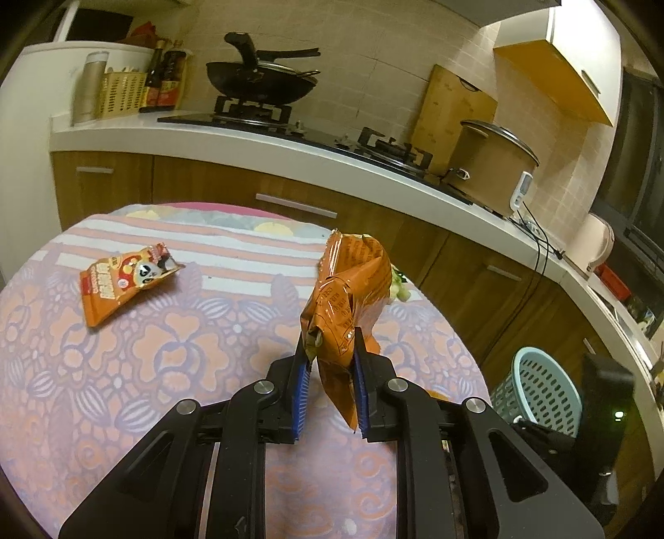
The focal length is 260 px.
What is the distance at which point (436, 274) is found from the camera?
1.725ft

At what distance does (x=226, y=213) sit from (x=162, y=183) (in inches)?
7.58

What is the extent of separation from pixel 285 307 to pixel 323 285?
0.496ft

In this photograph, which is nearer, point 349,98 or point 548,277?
point 548,277

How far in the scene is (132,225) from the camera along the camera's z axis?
248 mm

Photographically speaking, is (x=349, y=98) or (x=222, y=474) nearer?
(x=222, y=474)

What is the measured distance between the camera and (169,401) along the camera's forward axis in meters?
0.14

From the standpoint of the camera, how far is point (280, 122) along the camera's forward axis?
0.59m

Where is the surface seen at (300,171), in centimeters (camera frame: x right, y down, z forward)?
(-5.0, -16.7, 38.4)

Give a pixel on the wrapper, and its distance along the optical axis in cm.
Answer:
[349,298], 10.7 cm

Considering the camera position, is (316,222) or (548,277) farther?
(548,277)

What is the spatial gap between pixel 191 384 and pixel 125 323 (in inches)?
3.29

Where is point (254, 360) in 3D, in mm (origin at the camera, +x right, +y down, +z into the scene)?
(-62, 69, 190)

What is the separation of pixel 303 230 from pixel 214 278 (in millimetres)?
166

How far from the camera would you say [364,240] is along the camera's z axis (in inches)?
5.48

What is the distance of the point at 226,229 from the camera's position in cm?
30.8

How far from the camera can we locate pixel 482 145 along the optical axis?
53.5 cm

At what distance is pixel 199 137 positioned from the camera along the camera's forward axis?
13.25 inches
